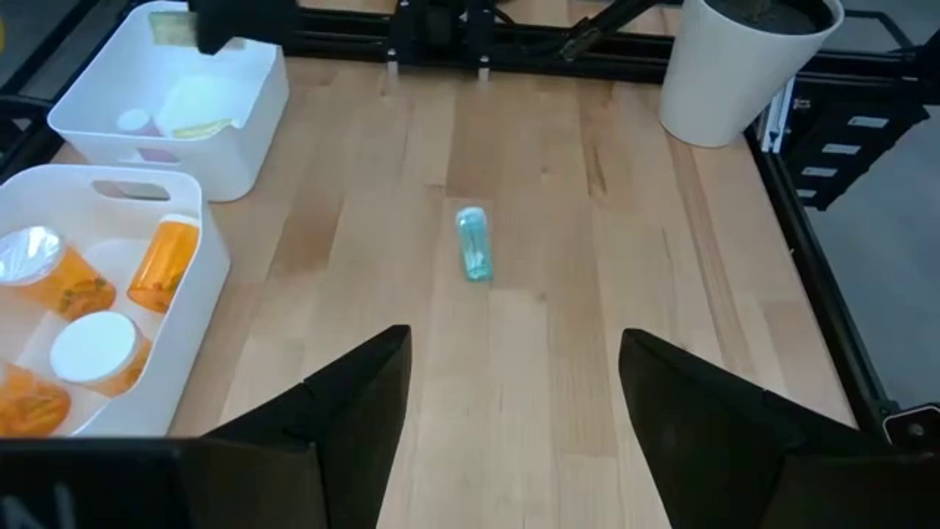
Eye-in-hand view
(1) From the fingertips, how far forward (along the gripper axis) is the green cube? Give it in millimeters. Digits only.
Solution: No green cube in view
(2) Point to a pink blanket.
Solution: No pink blanket in this image
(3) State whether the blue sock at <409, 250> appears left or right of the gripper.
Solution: Not in view
